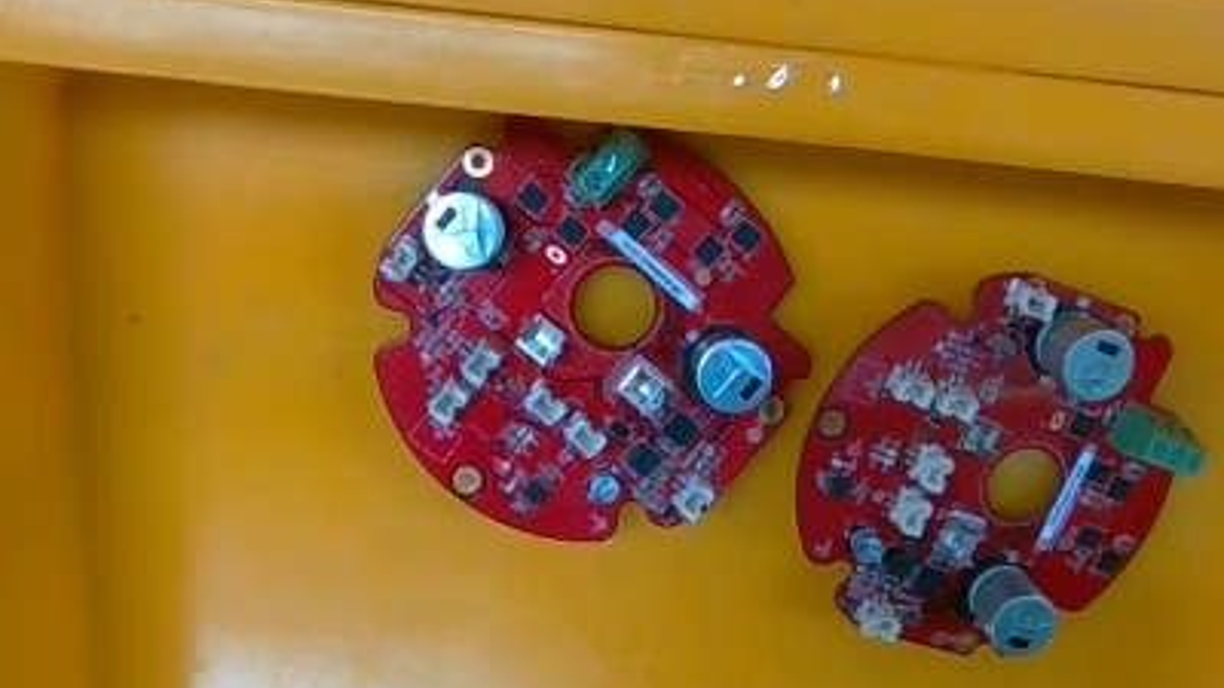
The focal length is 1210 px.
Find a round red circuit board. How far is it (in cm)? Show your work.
Position in the image: (491, 374)
Endpoints: (429, 196), (742, 470)
Size in pixels = √((742 − 429)² + (470 − 196)²) = 416 px
True size ≈ 9.1 cm
Depth = focal length × true size / size in pixels = 1210 × 9.1 / 416 = 26.5 cm
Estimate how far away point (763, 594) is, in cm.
29.0
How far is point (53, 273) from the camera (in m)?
0.259
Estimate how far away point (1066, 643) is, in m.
0.297
